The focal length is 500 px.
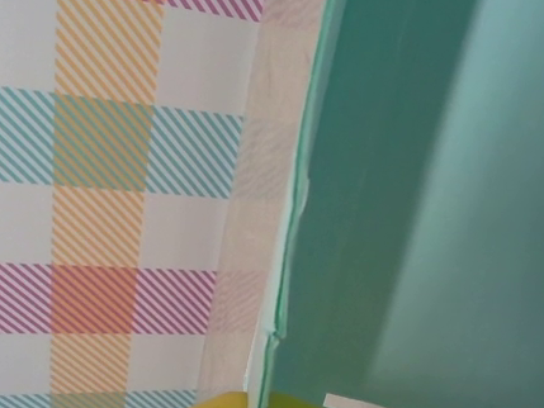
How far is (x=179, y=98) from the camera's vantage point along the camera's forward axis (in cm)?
47.0

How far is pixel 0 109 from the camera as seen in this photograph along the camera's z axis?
0.43 metres

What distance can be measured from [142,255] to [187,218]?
2.44 inches

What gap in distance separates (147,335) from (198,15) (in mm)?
347

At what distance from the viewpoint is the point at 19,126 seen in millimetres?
439

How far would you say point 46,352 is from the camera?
0.54 meters

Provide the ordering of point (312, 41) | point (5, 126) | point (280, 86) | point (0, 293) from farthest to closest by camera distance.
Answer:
point (0, 293), point (5, 126), point (280, 86), point (312, 41)

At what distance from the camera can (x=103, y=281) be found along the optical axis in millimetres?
521

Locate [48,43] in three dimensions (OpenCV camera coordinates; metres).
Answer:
(-0.190, -0.136, 0.421)

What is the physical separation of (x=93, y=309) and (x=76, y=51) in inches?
10.59

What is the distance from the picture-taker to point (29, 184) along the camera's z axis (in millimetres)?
461

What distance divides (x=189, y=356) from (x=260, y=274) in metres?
0.26

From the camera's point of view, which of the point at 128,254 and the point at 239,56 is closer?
the point at 239,56

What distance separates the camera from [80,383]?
564 millimetres

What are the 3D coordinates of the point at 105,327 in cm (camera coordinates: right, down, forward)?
(-18.7, 13.9, 54.3)

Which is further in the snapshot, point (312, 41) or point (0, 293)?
point (0, 293)

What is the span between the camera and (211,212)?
0.52 metres
